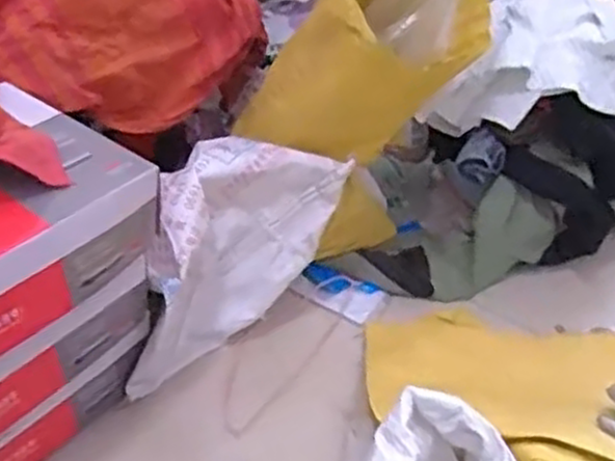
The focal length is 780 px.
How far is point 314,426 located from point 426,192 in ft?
2.32

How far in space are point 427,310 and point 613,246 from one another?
1.355 ft

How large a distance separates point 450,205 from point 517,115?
398mm

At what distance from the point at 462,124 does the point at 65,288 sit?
0.76m

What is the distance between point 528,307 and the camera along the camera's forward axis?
1337 mm

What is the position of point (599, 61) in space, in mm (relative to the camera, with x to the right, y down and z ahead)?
(443, -259, 1269)

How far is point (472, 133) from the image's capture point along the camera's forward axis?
1.31m

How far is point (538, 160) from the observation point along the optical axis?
51.81 inches

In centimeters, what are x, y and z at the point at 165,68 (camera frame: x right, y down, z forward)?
(-21.2, -24.1, 113.8)

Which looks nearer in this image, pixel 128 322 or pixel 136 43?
pixel 128 322

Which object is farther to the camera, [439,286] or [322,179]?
[439,286]

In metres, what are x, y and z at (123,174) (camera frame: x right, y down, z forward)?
(-0.205, -0.062, 0.843)

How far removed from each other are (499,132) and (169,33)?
0.54m

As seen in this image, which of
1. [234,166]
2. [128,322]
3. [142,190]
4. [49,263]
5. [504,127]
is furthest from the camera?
[504,127]

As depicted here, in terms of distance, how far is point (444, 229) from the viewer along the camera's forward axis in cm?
159.1

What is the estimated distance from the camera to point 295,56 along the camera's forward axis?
3.483 ft

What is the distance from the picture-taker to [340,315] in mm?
1240

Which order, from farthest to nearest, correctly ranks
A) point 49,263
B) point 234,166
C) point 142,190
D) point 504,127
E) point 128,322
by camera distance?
point 504,127
point 234,166
point 128,322
point 142,190
point 49,263

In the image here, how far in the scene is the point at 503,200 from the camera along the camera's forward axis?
134.1 cm

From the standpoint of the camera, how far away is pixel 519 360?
44.78 inches

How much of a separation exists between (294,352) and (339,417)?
0.13m

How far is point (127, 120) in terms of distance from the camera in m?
1.18

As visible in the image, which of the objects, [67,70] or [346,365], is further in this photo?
[346,365]
